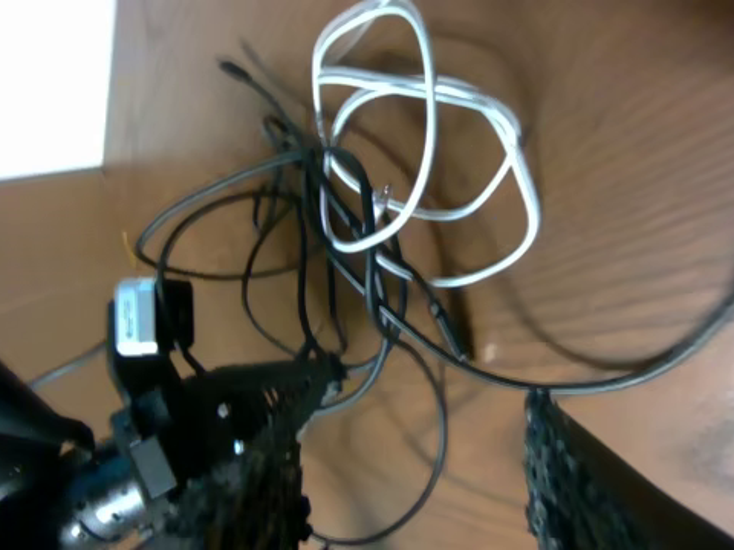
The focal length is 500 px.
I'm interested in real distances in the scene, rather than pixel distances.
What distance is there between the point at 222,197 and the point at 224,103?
101mm

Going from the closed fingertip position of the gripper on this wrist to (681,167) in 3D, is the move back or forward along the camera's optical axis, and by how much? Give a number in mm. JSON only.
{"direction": "forward", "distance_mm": 62}

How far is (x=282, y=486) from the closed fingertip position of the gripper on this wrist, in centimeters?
2.1

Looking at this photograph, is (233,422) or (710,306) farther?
(233,422)

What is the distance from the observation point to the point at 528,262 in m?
0.22

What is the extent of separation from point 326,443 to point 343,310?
0.546 feet

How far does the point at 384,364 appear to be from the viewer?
0.34 metres

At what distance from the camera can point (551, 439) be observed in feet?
0.25

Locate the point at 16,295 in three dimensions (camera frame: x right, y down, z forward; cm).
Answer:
(-59.1, 3.5, 86.5)

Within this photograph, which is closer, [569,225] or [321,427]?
[569,225]

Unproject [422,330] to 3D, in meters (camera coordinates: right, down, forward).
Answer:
(0.034, 0.033, 0.296)

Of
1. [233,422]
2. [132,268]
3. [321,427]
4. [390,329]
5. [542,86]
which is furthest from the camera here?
[132,268]

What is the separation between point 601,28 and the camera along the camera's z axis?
6.49 inches

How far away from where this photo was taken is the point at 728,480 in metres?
0.17

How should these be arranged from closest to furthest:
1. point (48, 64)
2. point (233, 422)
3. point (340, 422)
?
1. point (233, 422)
2. point (340, 422)
3. point (48, 64)

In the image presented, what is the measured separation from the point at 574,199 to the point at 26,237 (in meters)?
0.97

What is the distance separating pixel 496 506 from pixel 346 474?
0.19 metres

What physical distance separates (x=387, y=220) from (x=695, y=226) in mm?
166

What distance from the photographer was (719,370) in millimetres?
164

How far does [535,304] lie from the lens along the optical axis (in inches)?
8.71

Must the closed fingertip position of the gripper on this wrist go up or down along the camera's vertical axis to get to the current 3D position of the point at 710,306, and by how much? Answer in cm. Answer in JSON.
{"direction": "up", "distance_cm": 2.4}

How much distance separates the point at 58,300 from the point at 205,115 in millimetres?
603

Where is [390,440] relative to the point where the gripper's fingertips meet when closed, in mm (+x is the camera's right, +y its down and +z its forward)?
(13, 88, 271)

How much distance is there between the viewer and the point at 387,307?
294 millimetres

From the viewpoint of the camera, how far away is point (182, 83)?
1.654 ft

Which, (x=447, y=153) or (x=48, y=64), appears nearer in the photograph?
(x=447, y=153)

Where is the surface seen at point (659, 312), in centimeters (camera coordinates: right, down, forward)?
(10.8, 1.4, 17.5)
